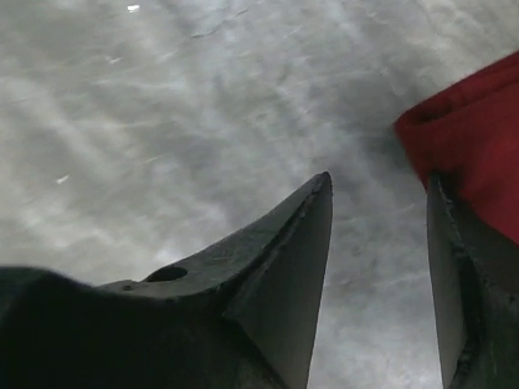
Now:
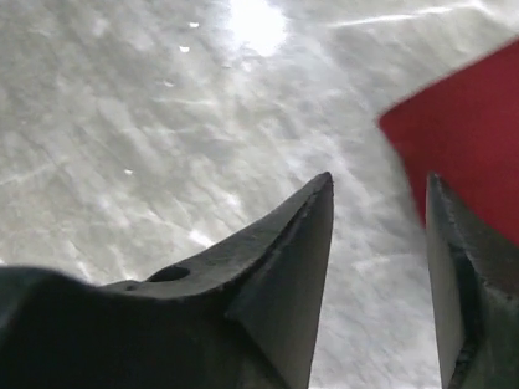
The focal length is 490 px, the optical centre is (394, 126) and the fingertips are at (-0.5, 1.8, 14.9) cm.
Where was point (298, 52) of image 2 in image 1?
[306, 16]
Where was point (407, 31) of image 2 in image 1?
out of view
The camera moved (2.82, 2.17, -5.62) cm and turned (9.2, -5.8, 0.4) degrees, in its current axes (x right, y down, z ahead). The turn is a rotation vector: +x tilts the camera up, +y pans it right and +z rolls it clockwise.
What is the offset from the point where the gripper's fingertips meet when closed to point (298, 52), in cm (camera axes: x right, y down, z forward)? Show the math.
In image 1: (306, 16)
Lens distortion: small
Without the rotation = (306, 16) rotated by (-9.2, 5.8, -0.4) degrees = (357, 98)
Parallax in x = 357 - 298 = 59 px
Pixels from centre = 357 - 394 = -37 px
Depth = (focal length * move right - pixels from centre * move ahead) / parallax = (490 * 2.82 - (-37) * (-5.62)) / 59 = (1381.8 - 207.94) / 59 = 1173.86 / 59 = 19.9 cm
Right of the camera = (x - centre x) * depth / focal length = (298 - 394) * 19.9 / 490 = -3.9 cm
Down from the camera = (y - centre y) * depth / focal length = (52 - 126) * 19.9 / 490 = -3.0 cm
From the fingertips = (right, down, depth) - fingertips = (-3.9, -3.0, 19.9) - (-0.5, 1.8, 14.9) = (-3.4, -4.8, 5.0) cm
Is that point where the fingertips would close? no
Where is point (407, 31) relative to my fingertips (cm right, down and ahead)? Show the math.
In image 1: out of view, so can't triangulate
Depth by eye ≈ 19.4 cm
Right of the camera = (x - centre x) * depth / focal length = (407 - 394) * 19.4 / 490 = 0.5 cm
Down from the camera = (y - centre y) * depth / focal length = (31 - 126) * 19.4 / 490 = -3.8 cm
From the fingertips = (right, down, depth) - fingertips = (0.5, -3.8, 19.4) - (-0.5, 1.8, 14.9) = (1.0, -5.6, 4.5) cm
Is that point where the fingertips would close? no
